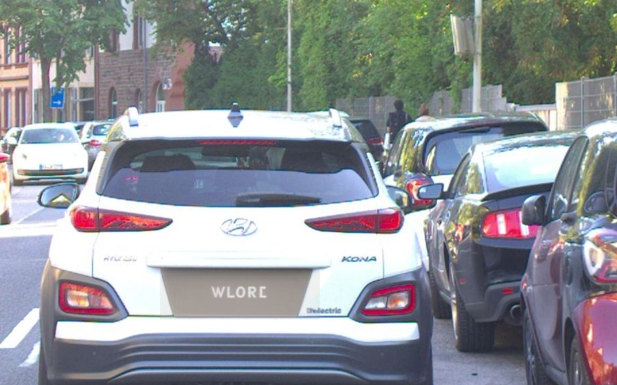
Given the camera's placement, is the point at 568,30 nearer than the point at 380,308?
No

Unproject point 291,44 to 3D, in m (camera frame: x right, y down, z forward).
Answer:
(-0.56, -4.97, 79.01)

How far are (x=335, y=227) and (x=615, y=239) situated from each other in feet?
4.21

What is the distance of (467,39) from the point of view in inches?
1862

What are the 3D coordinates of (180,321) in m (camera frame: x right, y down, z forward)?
(-0.55, 0.55, 9.98)

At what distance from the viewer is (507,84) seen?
4470 centimetres

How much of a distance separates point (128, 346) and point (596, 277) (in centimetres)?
206

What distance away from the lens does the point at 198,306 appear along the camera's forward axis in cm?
997

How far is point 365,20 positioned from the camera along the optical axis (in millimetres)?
63632

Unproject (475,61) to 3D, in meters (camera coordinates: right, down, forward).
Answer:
(3.35, -2.59, 46.95)

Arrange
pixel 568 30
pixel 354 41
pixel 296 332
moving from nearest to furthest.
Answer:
pixel 296 332, pixel 568 30, pixel 354 41

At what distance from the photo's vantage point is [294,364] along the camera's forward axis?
32.6 ft

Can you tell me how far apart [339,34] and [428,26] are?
14824 millimetres

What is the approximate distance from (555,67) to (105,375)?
32.0 metres

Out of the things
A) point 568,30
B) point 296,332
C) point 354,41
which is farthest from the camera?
point 354,41

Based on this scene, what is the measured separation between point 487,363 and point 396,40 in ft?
143

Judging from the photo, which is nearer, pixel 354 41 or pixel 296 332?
pixel 296 332

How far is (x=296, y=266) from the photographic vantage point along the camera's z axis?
9.97 metres

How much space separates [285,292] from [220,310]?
0.95ft

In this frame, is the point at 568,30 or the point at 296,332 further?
the point at 568,30

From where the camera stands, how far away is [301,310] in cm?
997

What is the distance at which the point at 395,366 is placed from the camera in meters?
10.1

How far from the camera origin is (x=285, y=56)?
7904 centimetres
